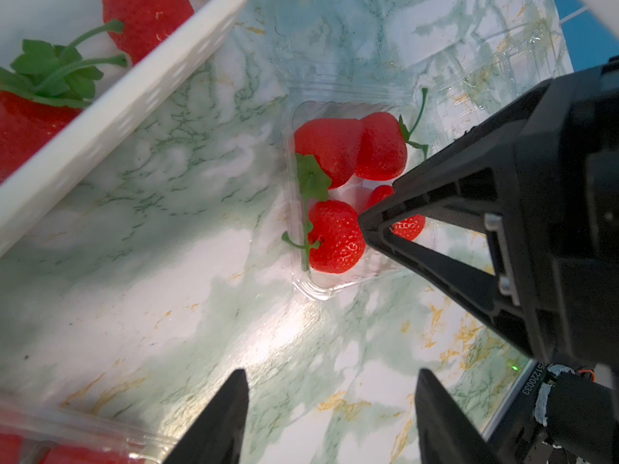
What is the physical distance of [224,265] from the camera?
179 millimetres

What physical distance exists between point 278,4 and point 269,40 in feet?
0.07

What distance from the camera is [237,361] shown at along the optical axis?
18.5cm

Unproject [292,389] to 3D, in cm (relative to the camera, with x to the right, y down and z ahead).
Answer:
(-0.9, 8.9, 20.1)

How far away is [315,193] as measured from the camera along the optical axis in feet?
0.61

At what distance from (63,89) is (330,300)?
167 millimetres

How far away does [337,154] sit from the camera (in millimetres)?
173

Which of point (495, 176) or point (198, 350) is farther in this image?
point (198, 350)

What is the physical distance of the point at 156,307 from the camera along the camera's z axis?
165 mm

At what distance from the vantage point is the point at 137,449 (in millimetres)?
165

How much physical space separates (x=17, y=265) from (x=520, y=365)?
0.38 metres

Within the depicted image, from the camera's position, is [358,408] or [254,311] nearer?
[254,311]

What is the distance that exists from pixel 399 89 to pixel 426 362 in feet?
0.65

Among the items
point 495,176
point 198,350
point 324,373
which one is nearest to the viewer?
point 495,176

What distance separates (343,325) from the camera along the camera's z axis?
0.21 m

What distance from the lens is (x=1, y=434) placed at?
0.14 meters

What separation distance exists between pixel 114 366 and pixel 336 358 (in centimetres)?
12.4

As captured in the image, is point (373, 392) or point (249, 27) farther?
point (373, 392)

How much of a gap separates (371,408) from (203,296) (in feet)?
0.46

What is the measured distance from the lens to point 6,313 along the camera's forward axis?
0.460 ft

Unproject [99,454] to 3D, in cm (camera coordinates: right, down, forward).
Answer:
(-9.0, 8.9, 14.7)

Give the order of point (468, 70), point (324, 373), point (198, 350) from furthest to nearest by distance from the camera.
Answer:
point (468, 70)
point (324, 373)
point (198, 350)

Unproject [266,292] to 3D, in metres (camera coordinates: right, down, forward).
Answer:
(-0.024, 0.032, 0.190)
